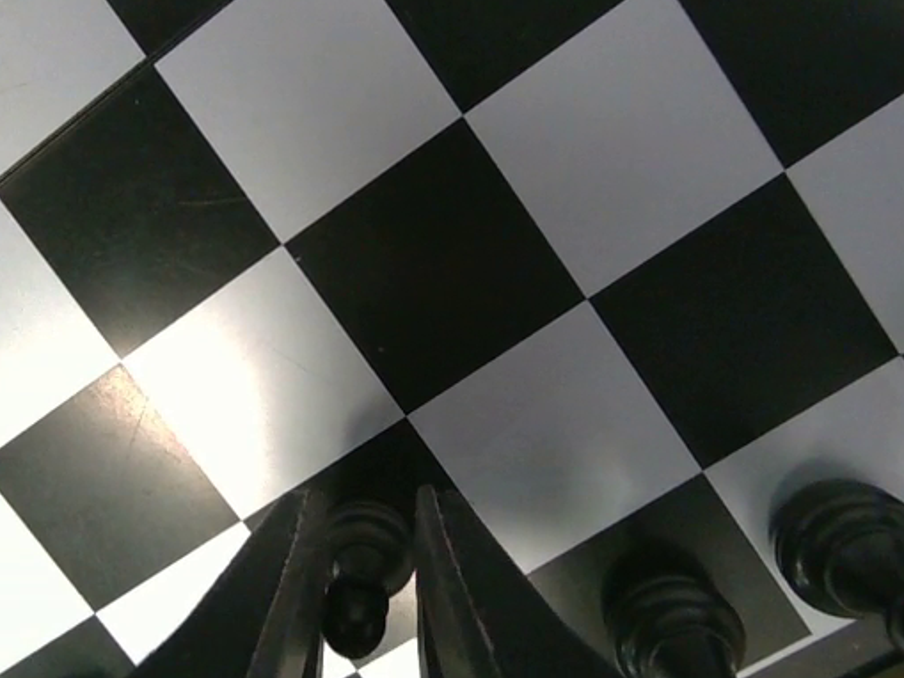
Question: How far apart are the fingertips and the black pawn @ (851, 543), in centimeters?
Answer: 6.6 centimeters.

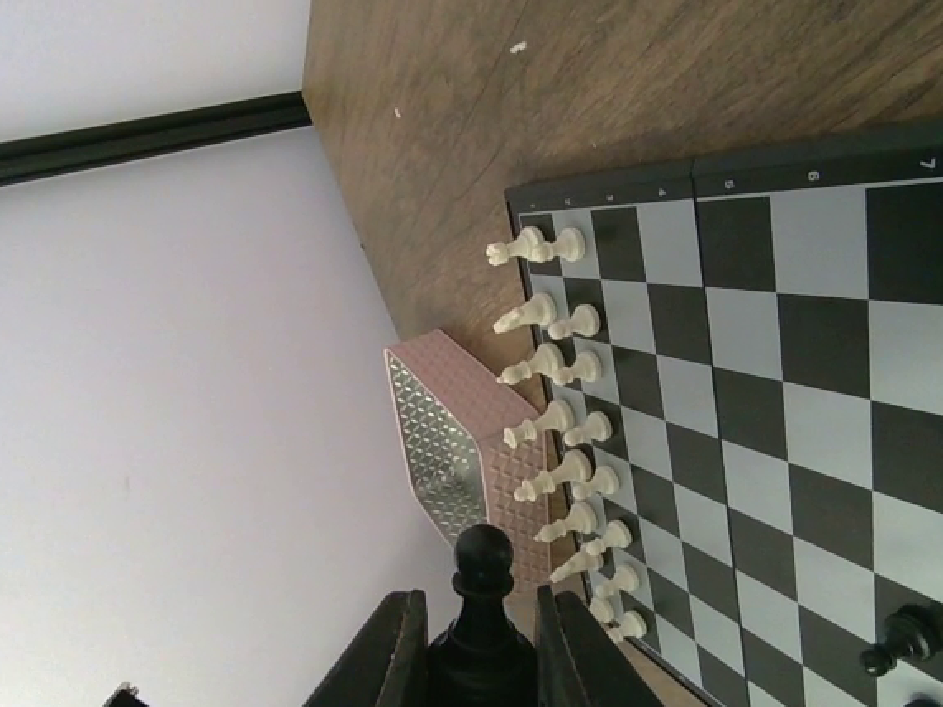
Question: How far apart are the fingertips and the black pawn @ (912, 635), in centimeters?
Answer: 18.2 centimeters.

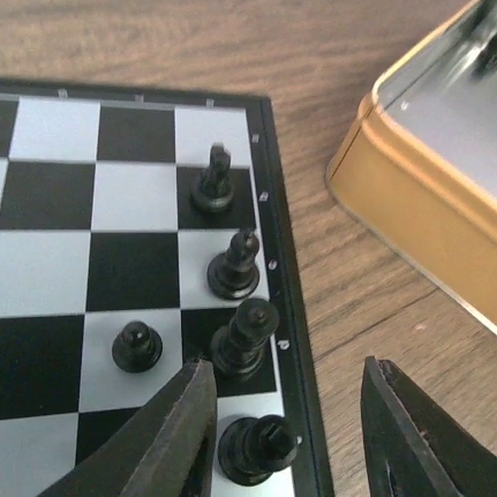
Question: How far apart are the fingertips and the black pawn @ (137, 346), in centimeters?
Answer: 6.0 centimeters.

